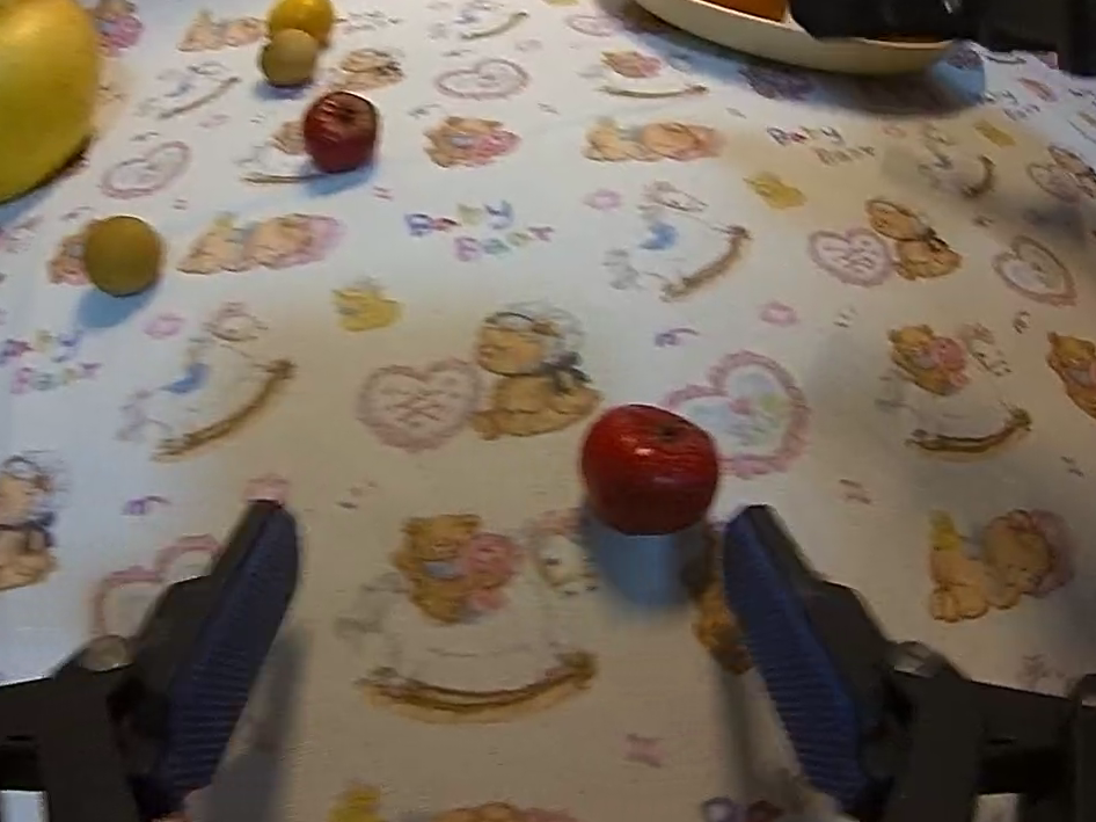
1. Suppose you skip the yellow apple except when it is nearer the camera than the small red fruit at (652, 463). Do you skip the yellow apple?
yes
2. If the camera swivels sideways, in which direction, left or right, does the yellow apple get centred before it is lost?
left
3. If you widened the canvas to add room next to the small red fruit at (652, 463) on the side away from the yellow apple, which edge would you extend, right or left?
right
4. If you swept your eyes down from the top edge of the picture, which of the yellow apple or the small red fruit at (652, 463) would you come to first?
the yellow apple
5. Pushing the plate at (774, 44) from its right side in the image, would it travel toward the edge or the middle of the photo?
the middle
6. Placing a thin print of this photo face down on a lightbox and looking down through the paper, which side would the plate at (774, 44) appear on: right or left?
left
